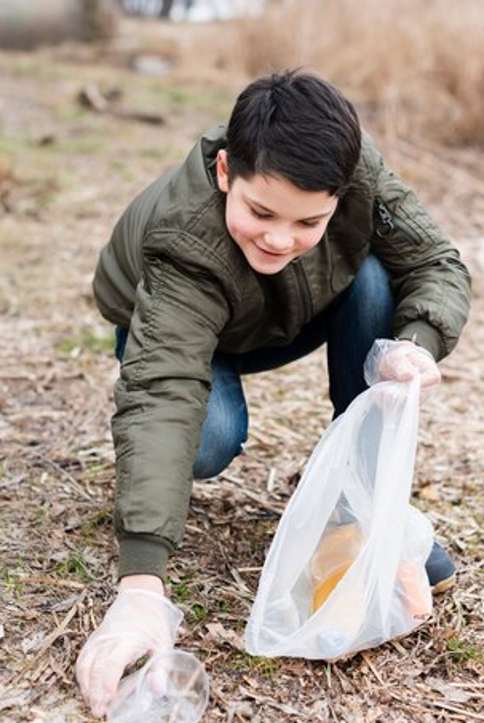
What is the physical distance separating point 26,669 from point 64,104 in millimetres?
6923

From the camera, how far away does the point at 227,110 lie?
8.48 m

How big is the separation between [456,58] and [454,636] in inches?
229

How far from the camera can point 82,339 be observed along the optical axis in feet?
12.0

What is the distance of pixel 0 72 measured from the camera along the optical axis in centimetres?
982

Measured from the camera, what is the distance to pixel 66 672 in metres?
1.93

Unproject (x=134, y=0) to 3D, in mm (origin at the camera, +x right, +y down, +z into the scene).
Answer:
(-3238, -10918, 33233)

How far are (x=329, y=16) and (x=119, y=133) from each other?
3.11m

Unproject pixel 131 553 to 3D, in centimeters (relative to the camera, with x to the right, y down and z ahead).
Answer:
(-18, 31, 180)

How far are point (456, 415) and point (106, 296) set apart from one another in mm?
1336

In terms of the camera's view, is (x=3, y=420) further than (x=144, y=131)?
No

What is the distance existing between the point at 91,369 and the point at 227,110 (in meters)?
5.42

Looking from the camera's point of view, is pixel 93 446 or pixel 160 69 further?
pixel 160 69

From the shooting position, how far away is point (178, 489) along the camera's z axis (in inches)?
72.1

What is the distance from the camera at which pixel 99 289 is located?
2.40 metres

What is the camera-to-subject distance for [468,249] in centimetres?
508

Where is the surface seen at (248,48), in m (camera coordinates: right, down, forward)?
(0.06, -2.89, 10.13)

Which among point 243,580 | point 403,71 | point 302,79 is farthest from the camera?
point 403,71

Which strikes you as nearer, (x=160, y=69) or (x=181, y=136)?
(x=181, y=136)

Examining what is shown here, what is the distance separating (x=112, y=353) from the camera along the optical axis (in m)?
3.57

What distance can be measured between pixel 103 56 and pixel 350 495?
10252 millimetres

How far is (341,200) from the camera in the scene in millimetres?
2143

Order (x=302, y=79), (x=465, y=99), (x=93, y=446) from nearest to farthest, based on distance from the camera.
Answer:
(x=302, y=79) → (x=93, y=446) → (x=465, y=99)
